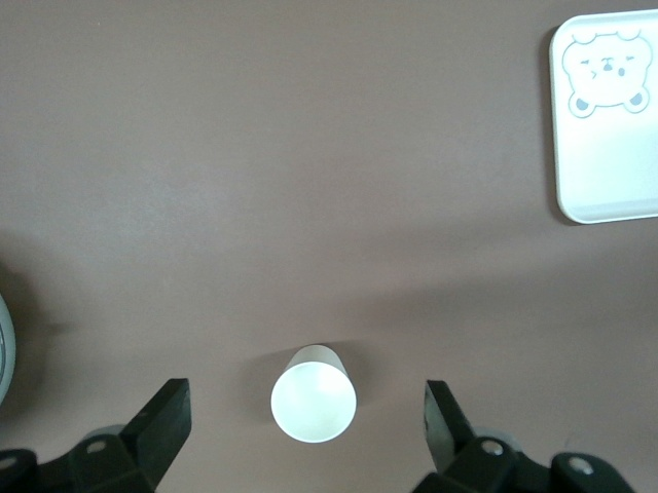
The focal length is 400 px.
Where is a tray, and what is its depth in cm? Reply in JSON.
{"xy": [604, 64], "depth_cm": 43.4}
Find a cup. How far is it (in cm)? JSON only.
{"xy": [314, 395], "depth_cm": 36.7}
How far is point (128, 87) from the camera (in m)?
0.410
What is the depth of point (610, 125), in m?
0.439
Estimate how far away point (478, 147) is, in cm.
43.5
